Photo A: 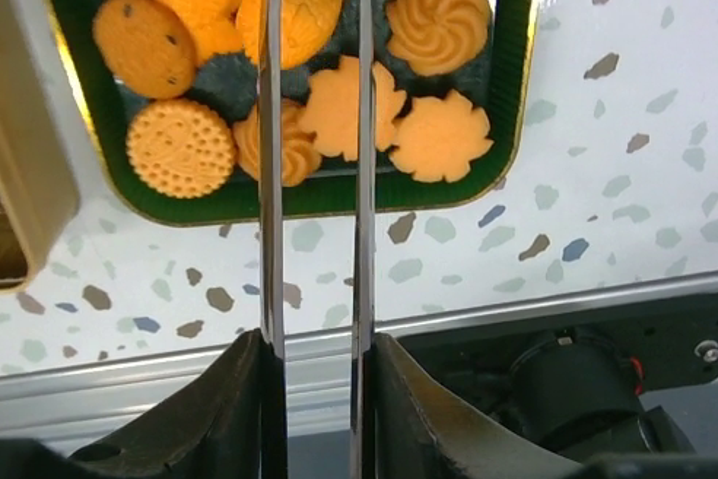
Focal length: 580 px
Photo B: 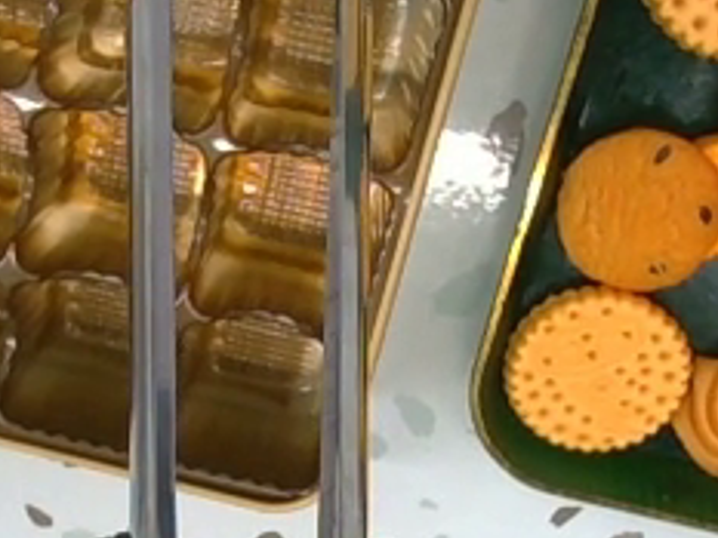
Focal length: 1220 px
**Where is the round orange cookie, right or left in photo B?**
right

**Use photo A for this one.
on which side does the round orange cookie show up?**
left

